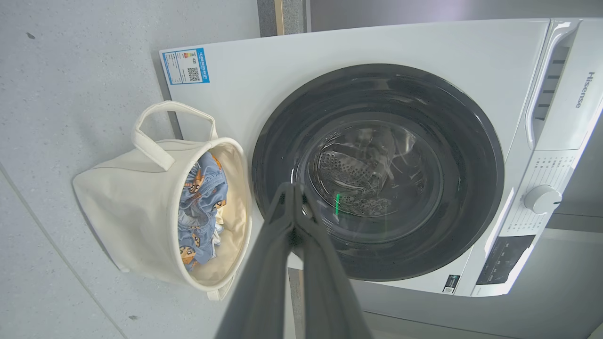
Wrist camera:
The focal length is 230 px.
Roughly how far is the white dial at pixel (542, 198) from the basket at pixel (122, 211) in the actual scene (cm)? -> Best guess: 72.7 cm.
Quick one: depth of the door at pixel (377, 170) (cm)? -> About 50.9 cm.
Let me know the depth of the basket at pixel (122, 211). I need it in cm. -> 32.9 cm or so.
